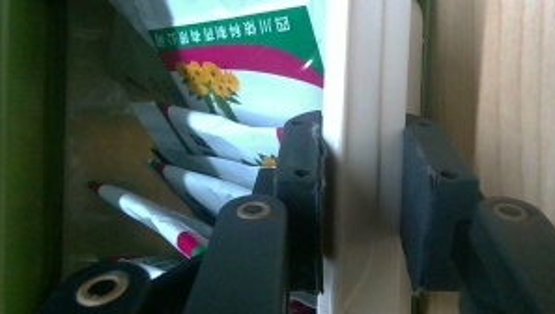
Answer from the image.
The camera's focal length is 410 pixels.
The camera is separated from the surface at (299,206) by 0.08 m.
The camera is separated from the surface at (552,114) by 0.10 m.
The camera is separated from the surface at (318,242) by 0.08 m.
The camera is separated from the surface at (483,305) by 0.07 m.
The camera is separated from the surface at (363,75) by 0.08 m.
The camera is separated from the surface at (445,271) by 0.08 m.
